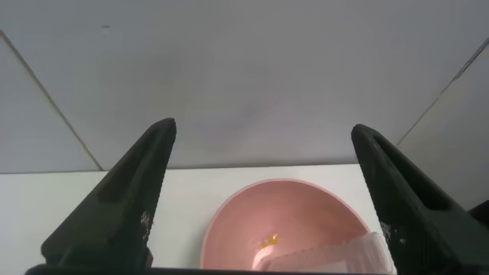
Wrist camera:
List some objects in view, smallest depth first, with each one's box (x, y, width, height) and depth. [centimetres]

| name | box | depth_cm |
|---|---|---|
| clear plastic package | [263, 233, 130, 41] | 20.7 |
| pink bowl | [200, 179, 168, 91] | 26.5 |

